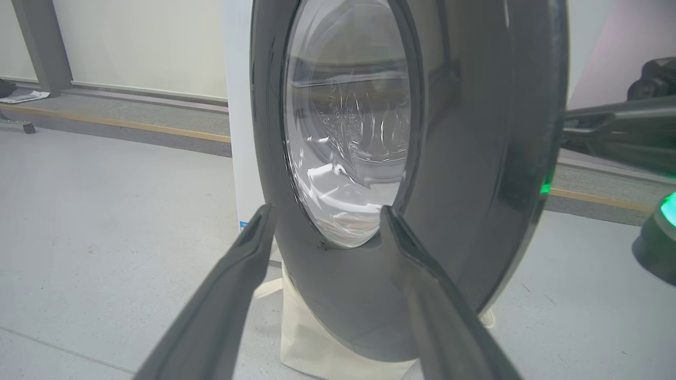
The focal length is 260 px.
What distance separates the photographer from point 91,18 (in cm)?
120.4

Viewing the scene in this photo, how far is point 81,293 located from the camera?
56.3 centimetres

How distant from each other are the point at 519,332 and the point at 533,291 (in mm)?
187

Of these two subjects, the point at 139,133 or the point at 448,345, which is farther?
the point at 139,133

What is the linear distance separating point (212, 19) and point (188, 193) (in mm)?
818

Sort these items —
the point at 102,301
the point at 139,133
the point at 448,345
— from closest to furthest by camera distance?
the point at 448,345 < the point at 102,301 < the point at 139,133

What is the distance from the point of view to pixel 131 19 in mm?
1191

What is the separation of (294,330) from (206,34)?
1.340m

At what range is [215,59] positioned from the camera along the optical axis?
4.041 ft

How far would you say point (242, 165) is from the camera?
562 mm

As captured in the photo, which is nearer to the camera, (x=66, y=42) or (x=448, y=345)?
(x=448, y=345)

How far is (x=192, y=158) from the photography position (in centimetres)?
120.3

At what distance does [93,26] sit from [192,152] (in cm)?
84.1

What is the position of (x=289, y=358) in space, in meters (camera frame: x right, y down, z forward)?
(-0.089, 0.305, 0.473)

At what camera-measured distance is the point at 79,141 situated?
1.199 m

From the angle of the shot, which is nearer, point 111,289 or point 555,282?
point 111,289

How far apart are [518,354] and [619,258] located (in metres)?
0.764

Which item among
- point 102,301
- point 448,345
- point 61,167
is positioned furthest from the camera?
point 61,167

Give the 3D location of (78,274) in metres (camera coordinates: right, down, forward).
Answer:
(-0.628, 0.206, 0.602)

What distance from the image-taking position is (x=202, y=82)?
51.13 inches

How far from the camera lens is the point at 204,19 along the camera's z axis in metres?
1.152

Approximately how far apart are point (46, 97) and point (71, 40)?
33.2cm

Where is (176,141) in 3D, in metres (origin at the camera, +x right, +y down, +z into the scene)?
(-0.785, -0.237, 1.244)
